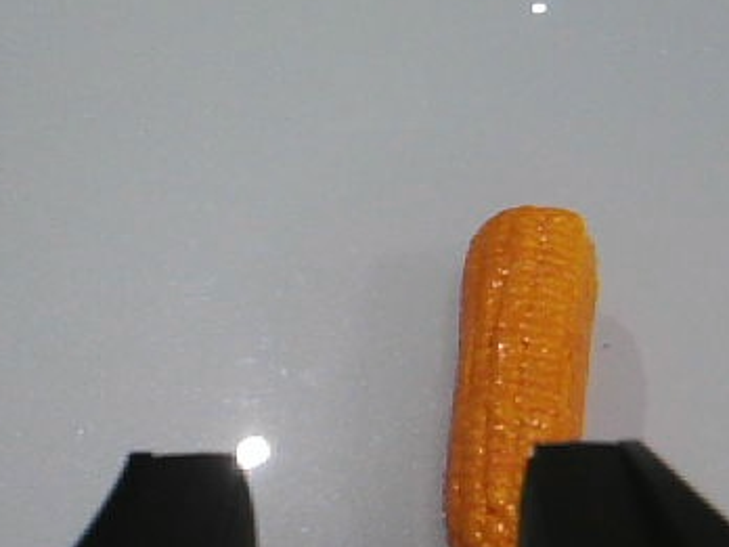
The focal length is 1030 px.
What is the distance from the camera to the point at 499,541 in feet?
0.920

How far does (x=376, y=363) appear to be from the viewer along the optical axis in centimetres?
36.7

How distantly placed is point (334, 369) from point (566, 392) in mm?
95

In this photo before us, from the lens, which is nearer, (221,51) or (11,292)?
(11,292)

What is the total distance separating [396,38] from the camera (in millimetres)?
484

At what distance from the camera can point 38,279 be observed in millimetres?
417

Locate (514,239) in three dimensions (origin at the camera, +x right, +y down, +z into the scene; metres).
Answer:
(0.049, -0.011, 0.336)

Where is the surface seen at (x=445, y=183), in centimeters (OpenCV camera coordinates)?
(3.3, -3.7, 41.9)

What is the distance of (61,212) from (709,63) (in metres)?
0.284

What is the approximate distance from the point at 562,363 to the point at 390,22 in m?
0.240

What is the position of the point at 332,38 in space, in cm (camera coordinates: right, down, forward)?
(-1.6, -11.2, 49.1)

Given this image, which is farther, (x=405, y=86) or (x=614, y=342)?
(x=405, y=86)

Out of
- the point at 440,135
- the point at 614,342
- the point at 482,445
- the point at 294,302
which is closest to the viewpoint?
the point at 482,445

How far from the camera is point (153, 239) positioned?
422 mm

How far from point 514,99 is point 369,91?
6.5 cm

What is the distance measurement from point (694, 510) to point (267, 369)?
28.3 centimetres

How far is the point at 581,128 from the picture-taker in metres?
0.428

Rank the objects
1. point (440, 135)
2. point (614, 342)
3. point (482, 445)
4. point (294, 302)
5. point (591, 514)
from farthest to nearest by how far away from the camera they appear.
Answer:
point (440, 135), point (294, 302), point (614, 342), point (482, 445), point (591, 514)

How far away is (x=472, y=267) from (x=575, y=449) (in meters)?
0.232

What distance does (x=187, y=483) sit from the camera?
0.339ft

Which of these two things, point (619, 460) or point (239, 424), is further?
point (239, 424)

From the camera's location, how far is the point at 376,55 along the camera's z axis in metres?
0.478

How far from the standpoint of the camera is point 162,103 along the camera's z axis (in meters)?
0.478
